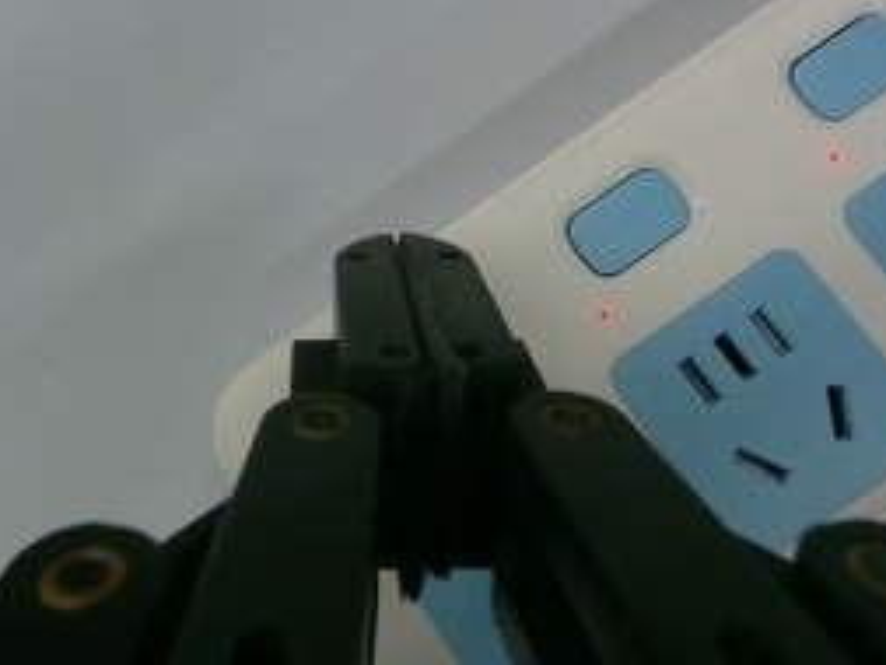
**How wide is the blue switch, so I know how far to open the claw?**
1.1 cm.

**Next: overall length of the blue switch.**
1.8 cm.

